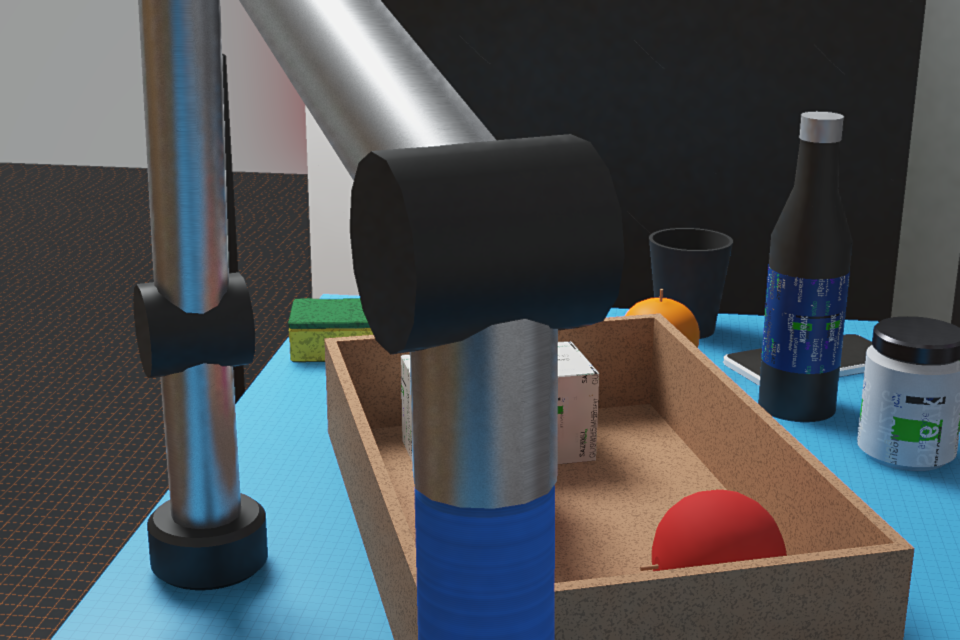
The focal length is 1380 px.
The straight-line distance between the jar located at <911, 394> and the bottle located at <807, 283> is 5in.
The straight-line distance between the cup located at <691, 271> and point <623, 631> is 22in.
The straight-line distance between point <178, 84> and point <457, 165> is 16in.
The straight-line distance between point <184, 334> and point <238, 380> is 86in.
